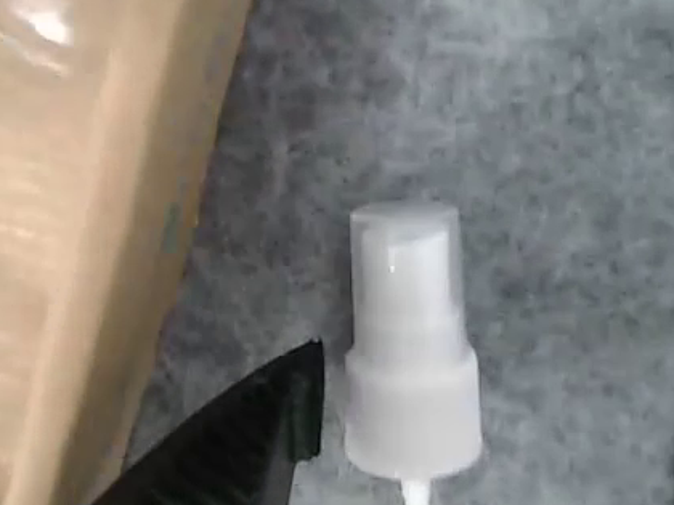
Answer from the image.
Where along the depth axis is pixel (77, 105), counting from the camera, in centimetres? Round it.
12 centimetres
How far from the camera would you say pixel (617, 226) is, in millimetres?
128 millimetres
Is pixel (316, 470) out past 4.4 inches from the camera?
Yes
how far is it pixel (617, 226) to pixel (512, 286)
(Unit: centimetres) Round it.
2 centimetres
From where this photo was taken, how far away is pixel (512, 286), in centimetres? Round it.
13 centimetres
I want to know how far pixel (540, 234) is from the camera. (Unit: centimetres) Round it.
13 centimetres
